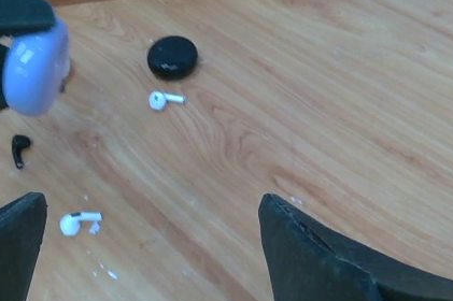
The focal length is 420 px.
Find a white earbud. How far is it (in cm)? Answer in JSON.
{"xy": [71, 225], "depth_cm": 32.9}
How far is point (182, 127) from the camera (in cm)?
37.5
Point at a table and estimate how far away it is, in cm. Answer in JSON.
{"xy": [344, 110], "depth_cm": 36.4}
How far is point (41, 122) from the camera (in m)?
0.397
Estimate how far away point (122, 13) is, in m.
0.464
